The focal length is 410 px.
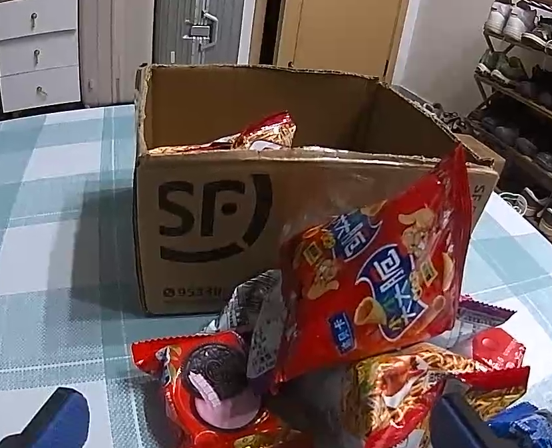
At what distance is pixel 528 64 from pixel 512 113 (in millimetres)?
248

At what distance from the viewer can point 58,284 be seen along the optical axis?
236 mm

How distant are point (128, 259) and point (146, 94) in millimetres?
112

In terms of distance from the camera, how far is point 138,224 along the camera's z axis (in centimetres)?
18.9

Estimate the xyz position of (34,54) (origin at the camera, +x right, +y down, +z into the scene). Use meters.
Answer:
(-0.945, -0.716, 1.337)

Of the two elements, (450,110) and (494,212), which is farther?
(450,110)

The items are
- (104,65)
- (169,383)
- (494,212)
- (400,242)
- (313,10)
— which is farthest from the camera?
(313,10)

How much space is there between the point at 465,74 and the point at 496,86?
544 mm

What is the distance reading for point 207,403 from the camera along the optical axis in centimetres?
15.7

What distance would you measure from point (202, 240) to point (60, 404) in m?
0.12

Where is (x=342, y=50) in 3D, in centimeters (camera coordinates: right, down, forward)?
(38.7, -101.1, 219.8)

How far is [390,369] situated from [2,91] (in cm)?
181.0

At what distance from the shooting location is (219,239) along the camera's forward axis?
0.20 metres

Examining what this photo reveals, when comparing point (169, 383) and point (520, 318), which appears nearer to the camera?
point (169, 383)

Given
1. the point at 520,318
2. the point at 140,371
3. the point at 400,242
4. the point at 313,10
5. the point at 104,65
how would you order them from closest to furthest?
the point at 400,242
the point at 140,371
the point at 520,318
the point at 104,65
the point at 313,10

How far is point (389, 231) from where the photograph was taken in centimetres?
13.5

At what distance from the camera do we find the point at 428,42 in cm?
221.4

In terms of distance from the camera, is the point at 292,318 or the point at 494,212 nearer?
the point at 292,318

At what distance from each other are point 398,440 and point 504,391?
0.172 feet

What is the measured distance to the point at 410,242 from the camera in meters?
0.13

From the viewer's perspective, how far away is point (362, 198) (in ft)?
0.68

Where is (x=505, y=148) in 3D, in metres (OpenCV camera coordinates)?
(0.951, -0.339, 1.499)

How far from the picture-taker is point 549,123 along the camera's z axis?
1445mm
